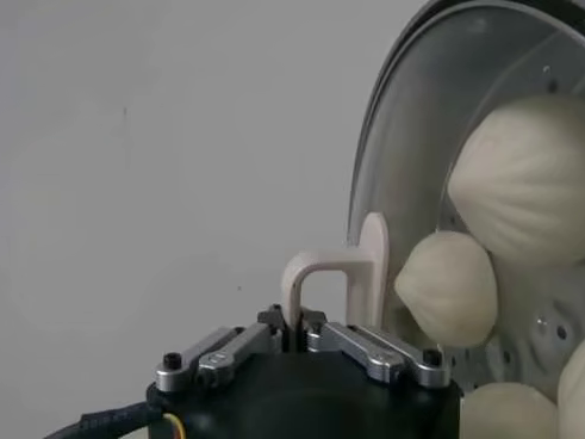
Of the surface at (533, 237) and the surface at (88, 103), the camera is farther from the surface at (88, 103).
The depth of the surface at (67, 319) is 50 cm.
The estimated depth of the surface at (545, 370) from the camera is 22 cm.
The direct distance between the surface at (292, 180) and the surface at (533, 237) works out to 34 cm.
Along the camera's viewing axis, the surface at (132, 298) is 50 cm out.
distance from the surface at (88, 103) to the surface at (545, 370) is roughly 50 cm
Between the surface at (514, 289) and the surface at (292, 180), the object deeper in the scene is the surface at (292, 180).
